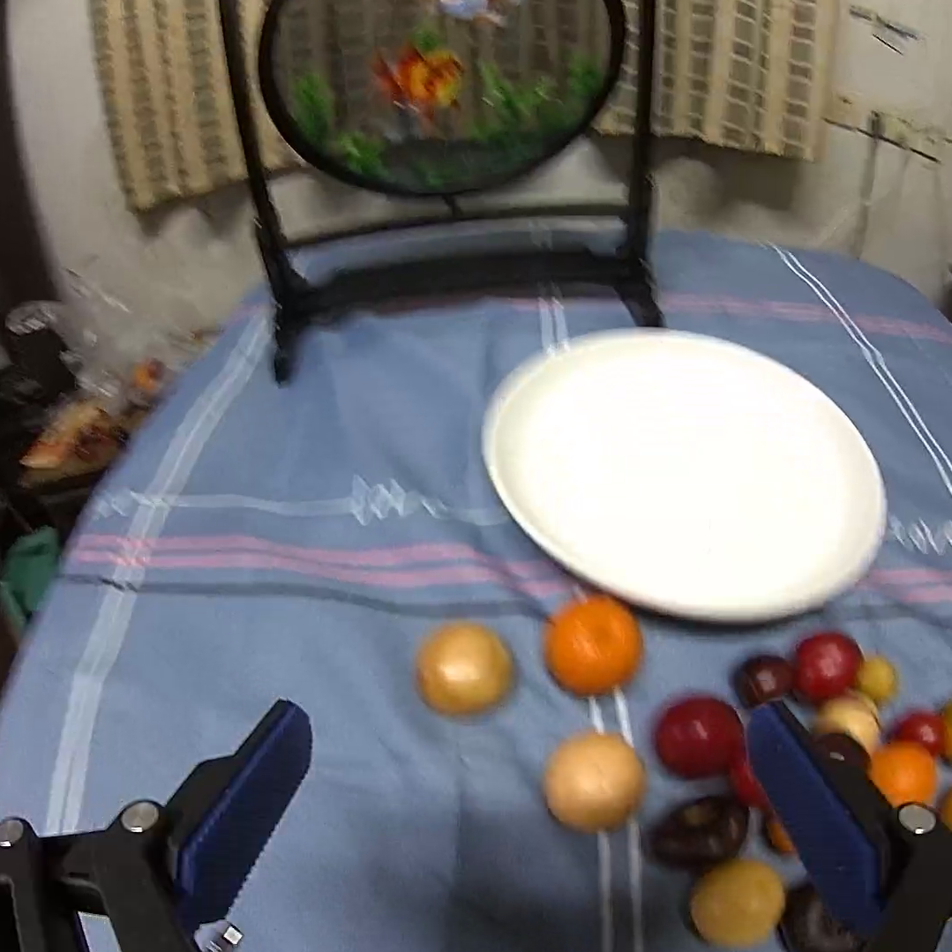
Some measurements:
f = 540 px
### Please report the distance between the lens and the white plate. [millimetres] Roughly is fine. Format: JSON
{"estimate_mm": 340}

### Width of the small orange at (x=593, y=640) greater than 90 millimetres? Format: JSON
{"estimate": false}

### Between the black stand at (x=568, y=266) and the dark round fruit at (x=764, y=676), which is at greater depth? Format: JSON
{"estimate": "black stand"}

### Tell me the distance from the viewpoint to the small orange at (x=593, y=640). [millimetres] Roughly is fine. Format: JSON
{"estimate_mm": 238}

